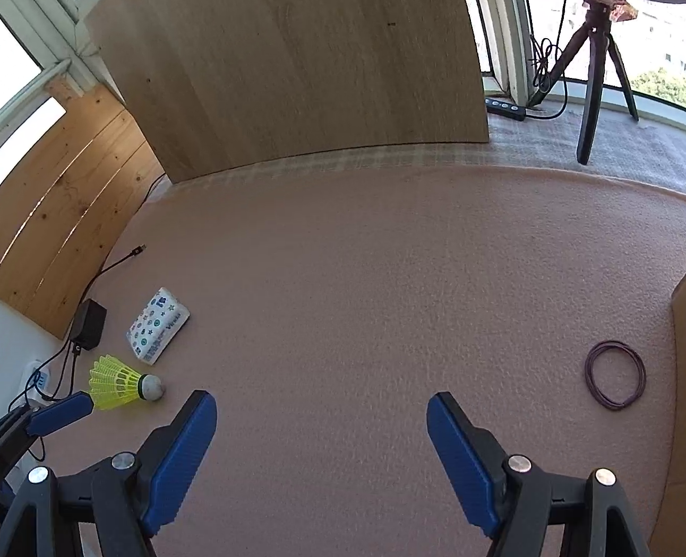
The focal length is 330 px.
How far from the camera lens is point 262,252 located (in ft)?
1.119

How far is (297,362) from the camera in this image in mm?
251

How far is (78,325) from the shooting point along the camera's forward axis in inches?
13.87

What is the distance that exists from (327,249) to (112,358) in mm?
258

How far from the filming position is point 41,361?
377mm

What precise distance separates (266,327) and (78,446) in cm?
31.5

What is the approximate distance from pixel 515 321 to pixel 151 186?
66.4 cm

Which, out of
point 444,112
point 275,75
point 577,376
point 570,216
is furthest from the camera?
point 275,75

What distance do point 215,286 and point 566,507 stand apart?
0.348 meters

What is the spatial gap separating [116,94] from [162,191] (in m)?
0.253

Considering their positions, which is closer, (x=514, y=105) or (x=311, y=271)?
(x=311, y=271)

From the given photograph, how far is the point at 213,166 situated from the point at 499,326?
1.587ft

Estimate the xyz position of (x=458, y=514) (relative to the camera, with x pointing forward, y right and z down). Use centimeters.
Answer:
(15.2, 7.4, 14.0)

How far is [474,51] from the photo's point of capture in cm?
25.6

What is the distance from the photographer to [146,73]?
1.231 feet

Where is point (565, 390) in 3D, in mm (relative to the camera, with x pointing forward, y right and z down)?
(171, 149, 69)

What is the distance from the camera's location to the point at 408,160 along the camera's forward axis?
35.2 cm

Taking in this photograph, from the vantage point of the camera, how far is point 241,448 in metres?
0.222

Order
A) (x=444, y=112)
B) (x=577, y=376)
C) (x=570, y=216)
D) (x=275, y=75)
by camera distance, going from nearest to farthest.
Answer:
(x=577, y=376) → (x=570, y=216) → (x=444, y=112) → (x=275, y=75)

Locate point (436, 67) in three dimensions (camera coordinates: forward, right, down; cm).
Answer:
(28.6, 10.2, -22.5)

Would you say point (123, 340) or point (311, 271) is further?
point (123, 340)

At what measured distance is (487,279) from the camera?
0.238 m

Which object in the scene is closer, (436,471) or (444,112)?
(436,471)
